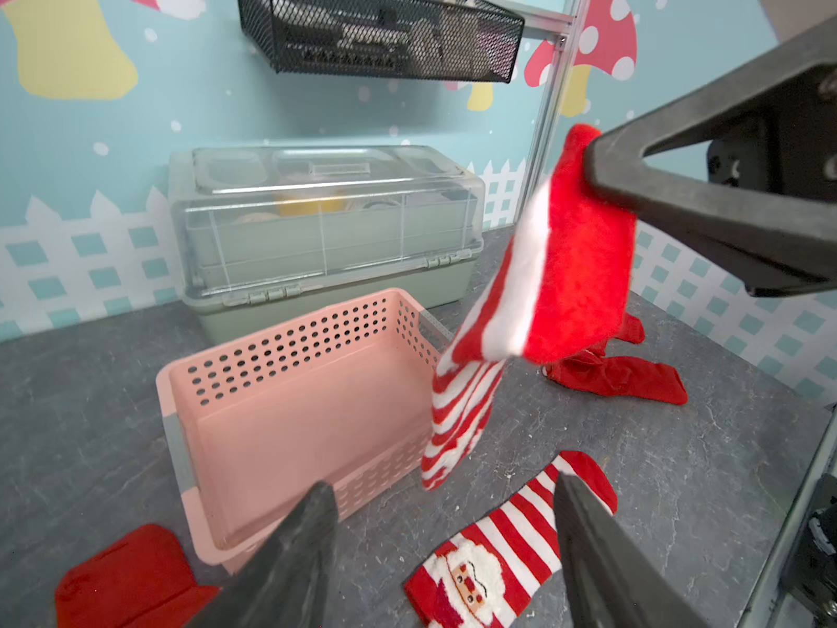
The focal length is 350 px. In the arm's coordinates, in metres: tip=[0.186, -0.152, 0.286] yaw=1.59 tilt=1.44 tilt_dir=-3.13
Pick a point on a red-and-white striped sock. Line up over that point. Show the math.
Red-and-white striped sock: at (561, 272)
Spot straight below the gripper: below the image
Error right in the image ≈ 0.028 m
Error up in the image ≈ 0.034 m
Image right, in the arm's axes = (cos(yaw), sin(yaw)) = (cos(1.59), sin(1.59)) = (-0.019, 1.000)
Image up, in the arm's axes = (-sin(yaw), cos(yaw)) = (-1.000, -0.019)
Move = error right × image right + error up × image up = 0.028 × (-0.019, 1.000) + 0.034 × (-1.000, -0.019) = (-0.035, 0.027) m
New position = tip + move = (0.186, -0.152) + (-0.035, 0.027) = (0.151, -0.125) m
Length of the move = √((-0.035)² + 0.027²) = 0.044 m
Already lined up (within 0.02 m)? 0.044 ≥ 0.02, so no
